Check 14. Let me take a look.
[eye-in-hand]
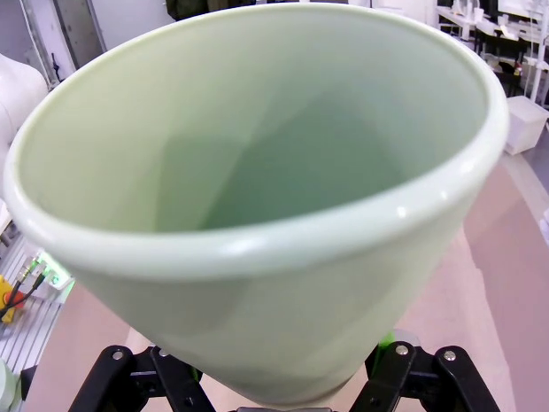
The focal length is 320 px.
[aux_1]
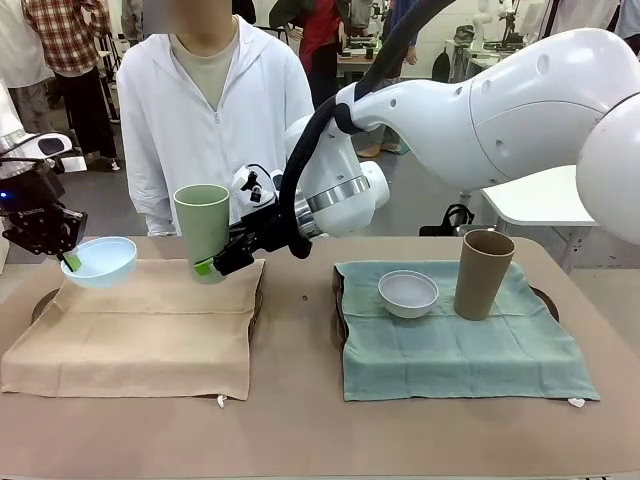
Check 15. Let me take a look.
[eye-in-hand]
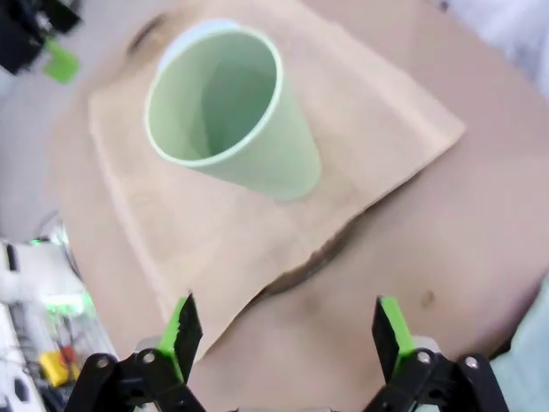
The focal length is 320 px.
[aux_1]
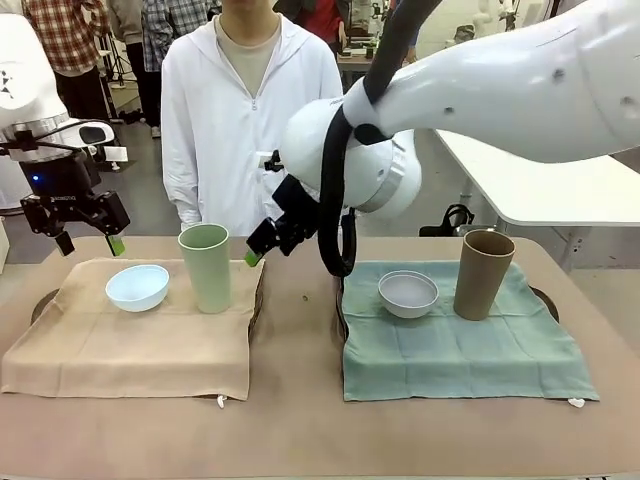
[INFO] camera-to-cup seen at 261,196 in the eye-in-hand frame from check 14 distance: 13.5 cm
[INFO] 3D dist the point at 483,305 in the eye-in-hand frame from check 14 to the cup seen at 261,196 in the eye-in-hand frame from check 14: 25.1 cm
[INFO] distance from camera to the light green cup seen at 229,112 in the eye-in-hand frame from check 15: 23.7 cm
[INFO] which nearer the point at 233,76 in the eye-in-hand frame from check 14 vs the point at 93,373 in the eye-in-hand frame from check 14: the point at 93,373 in the eye-in-hand frame from check 14
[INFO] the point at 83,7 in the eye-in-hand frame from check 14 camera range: 311.0 cm
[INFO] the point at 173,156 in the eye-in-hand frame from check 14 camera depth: 11.5 cm
